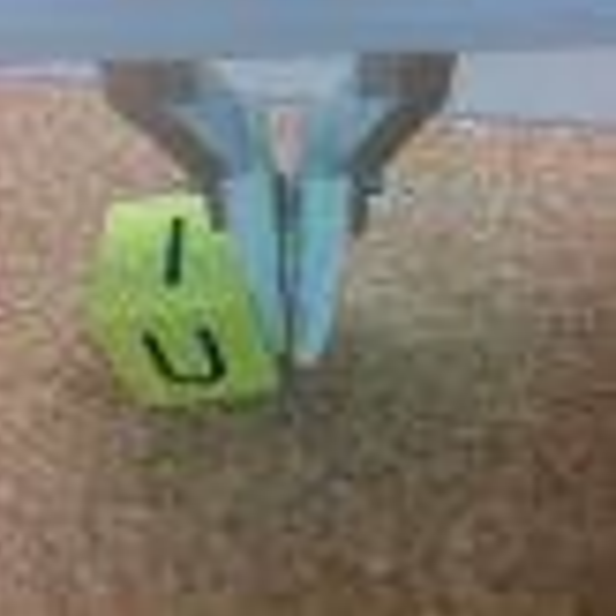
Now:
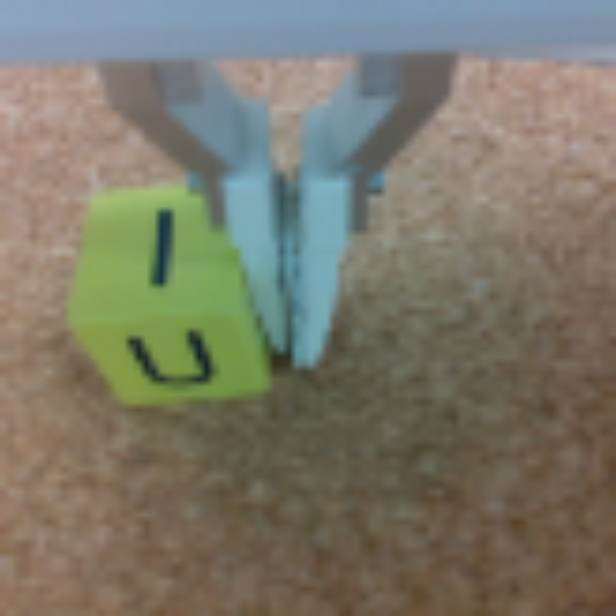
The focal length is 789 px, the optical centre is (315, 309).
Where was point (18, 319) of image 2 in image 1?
out of view
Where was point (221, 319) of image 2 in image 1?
moved
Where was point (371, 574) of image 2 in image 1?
[93, 567]
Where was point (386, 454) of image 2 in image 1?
[132, 458]
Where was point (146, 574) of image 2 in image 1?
out of view
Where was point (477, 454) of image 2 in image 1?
[213, 458]
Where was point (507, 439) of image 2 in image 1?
[243, 445]
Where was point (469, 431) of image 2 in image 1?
[211, 438]
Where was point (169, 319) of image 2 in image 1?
moved
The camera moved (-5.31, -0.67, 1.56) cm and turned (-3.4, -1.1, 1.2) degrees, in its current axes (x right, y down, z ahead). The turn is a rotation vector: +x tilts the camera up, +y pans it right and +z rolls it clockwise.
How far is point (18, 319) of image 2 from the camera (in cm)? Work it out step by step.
In image 1: out of view, so can't triangulate
Depth by eye ≈ 19.8 cm
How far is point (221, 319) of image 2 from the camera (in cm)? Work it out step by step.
In image 1: it moved, so can't triangulate
Depth by eye ≈ 16.7 cm
